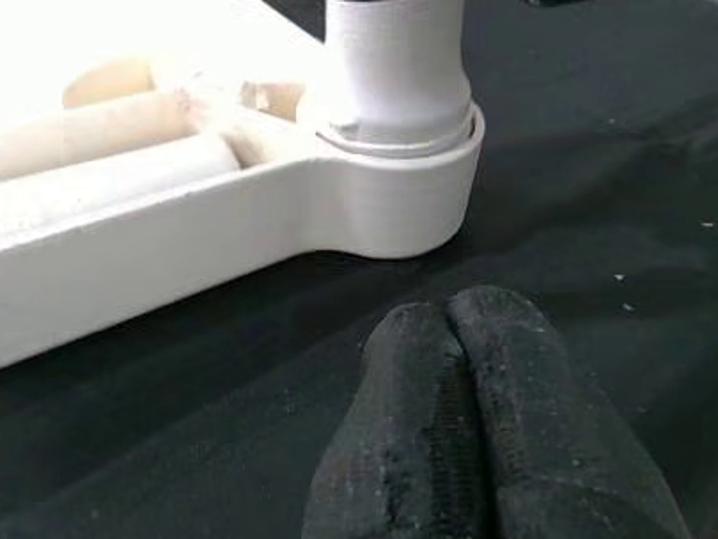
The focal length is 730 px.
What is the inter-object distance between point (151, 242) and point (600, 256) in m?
0.139

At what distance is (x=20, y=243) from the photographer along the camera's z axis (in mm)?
167

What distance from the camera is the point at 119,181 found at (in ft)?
0.653

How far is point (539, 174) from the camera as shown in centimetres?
26.0

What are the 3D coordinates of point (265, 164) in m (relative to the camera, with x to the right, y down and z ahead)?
(-0.027, -0.031, 0.213)

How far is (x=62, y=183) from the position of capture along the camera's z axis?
195mm

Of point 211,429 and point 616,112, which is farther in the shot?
point 616,112

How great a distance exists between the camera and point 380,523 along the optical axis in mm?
59

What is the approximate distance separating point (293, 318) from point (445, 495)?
0.146 meters

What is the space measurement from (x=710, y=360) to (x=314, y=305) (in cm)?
11.5

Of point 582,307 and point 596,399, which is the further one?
point 582,307

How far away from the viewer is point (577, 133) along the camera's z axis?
281mm

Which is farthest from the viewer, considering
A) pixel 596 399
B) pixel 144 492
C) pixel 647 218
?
pixel 647 218

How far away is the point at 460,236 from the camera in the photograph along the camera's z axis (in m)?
0.233

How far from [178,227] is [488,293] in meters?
0.118

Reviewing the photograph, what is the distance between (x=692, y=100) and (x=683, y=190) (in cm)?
7.1

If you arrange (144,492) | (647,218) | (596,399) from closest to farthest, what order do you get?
(596,399) → (144,492) → (647,218)

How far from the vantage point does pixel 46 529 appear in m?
0.166

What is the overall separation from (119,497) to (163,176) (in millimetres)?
84

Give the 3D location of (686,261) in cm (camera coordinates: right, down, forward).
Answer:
(10.9, -0.3, 23.1)

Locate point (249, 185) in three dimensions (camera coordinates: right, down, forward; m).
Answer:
(-0.029, -0.022, 0.193)

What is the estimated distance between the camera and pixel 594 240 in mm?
236
